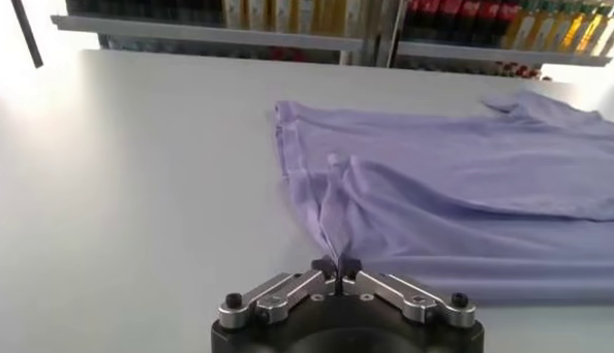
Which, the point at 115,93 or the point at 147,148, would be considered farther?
the point at 115,93

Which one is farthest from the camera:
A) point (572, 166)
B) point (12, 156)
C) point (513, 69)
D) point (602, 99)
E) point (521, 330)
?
point (513, 69)

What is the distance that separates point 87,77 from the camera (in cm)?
45.9

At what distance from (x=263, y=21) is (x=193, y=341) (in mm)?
1012

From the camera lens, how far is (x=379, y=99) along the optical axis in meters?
0.50

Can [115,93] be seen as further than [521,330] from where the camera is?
Yes

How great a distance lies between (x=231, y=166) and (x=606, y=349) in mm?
311

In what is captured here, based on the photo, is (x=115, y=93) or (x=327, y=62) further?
(x=327, y=62)

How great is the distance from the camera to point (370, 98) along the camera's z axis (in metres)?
0.50

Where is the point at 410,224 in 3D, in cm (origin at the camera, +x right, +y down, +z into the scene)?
(8.5, 3.9, 27.6)

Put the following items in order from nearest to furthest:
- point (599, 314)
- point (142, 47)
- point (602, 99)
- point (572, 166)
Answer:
point (599, 314) → point (572, 166) → point (602, 99) → point (142, 47)

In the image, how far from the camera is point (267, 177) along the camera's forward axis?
1.051ft

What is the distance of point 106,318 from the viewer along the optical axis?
0.641 ft

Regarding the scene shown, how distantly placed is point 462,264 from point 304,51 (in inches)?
44.77

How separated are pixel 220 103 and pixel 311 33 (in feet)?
2.42

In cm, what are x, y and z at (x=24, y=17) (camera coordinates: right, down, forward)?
(-71.3, -40.2, 87.7)

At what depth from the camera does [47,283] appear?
8.24 inches

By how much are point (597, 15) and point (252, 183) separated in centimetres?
147.0

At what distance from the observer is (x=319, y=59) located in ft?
4.21

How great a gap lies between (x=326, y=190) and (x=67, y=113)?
0.997 ft

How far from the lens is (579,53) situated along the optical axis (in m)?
1.22

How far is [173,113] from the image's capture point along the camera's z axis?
403mm

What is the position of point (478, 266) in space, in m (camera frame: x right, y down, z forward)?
(0.128, 0.068, 0.251)
